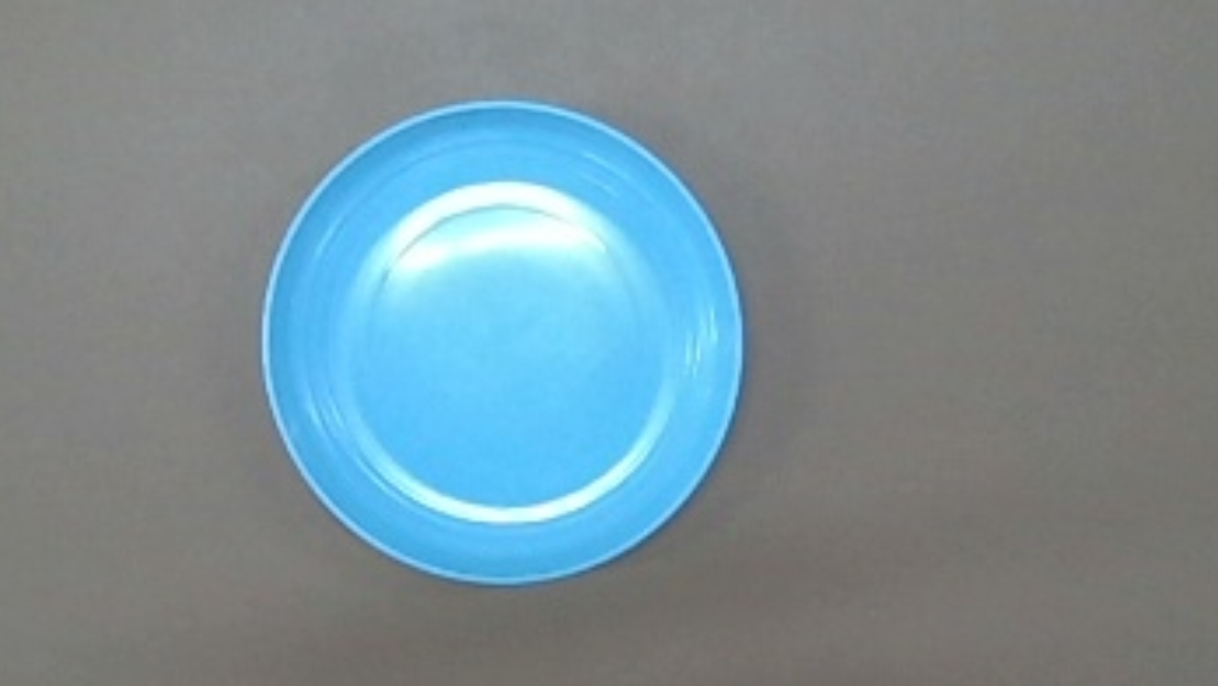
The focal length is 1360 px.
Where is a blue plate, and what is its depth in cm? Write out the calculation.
Position in the image: (498, 316)
Edge pixels: (502, 103), (502, 582)
Apparent size = 582 - 103 = 479 px
Actual size ~ 19.7 cm
Distance = focal length * actual size / apparent size = 1360 * 19.7 / 479 = 55.9 cm
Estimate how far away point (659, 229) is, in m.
0.558
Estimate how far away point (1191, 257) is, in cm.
56.8
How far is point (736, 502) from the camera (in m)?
0.588
